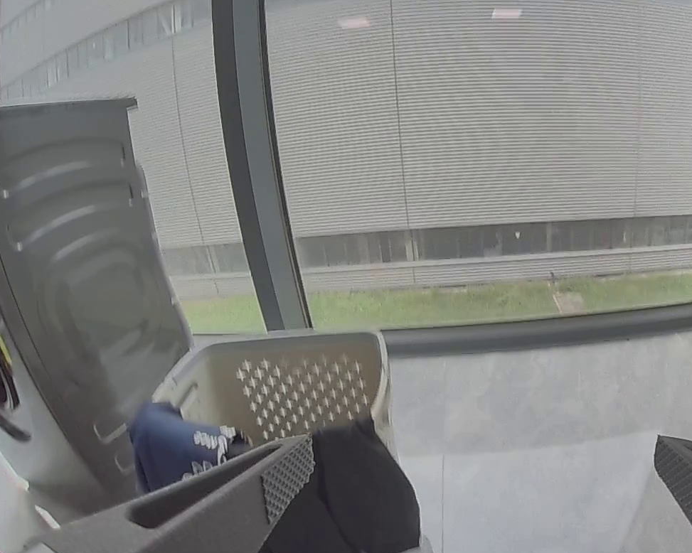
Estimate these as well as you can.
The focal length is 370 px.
**For this image, determine the depth of the surface at (x=663, y=105). Measure in inches. Reply in plain English.**
Around 29 inches.

**Do you think the surface at (x=526, y=134) or the surface at (x=304, y=305) is closer to the camera? Reply in plain English.**
The surface at (x=526, y=134), by the look of it.

**I'd like to know the distance between the surface at (x=368, y=311) and the surface at (x=663, y=105). Measure in inches. Reply in plain English.**
About 46 inches apart.

**Work out how far the surface at (x=395, y=156) is from the camera's viewpoint. Measure in inches. Reply in plain English.**
Its depth is about 40 inches.

**Distance from camera to the surface at (x=393, y=547): does it exceed 50 inches?**
No

**The surface at (x=304, y=305) to the surface at (x=526, y=134), how far? Measure in inches. Reply in plain English.**
Best guess: 35 inches.

**Determine the distance from the surface at (x=249, y=315) to the surface at (x=393, y=547). Measure in inches. Reply in plain English.**
About 40 inches.

